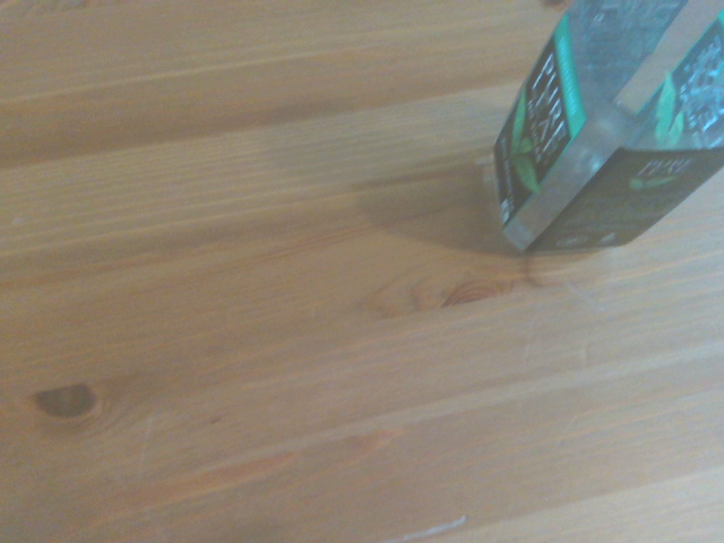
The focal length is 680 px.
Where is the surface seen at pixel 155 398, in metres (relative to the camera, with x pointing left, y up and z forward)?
(0.083, -0.049, 0.281)

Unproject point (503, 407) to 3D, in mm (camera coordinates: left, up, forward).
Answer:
(-62, -55, 291)

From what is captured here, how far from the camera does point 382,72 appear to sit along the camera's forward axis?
0.344 meters

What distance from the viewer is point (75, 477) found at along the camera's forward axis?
268 mm

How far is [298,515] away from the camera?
0.270 m

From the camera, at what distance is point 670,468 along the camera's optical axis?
287 mm

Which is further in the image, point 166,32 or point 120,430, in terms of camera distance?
point 166,32

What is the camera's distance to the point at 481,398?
29.2 centimetres

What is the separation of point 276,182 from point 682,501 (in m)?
0.222

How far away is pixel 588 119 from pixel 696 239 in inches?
4.97

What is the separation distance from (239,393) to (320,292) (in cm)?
5.6

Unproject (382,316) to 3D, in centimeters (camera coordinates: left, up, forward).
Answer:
(-1.1, -1.6, 30.2)

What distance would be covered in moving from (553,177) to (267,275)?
128mm

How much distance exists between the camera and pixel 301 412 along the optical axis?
0.932 ft

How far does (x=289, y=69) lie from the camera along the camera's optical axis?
13.41 inches

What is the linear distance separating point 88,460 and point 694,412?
0.824 ft

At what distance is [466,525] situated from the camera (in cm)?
27.3

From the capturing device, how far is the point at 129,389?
0.282 metres

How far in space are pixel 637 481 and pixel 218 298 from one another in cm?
19.2

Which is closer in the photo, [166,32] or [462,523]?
[462,523]
